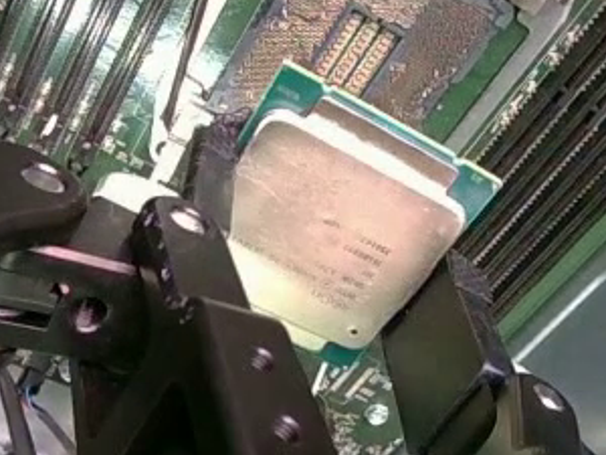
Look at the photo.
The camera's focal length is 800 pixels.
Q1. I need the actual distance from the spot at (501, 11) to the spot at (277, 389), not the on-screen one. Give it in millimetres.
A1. 132

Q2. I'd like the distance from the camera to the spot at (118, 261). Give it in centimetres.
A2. 11.0

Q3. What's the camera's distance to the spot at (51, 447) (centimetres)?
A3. 29.0

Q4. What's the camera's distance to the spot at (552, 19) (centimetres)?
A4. 19.3

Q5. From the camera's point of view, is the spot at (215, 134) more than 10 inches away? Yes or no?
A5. no

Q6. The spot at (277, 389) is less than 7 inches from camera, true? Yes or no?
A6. yes

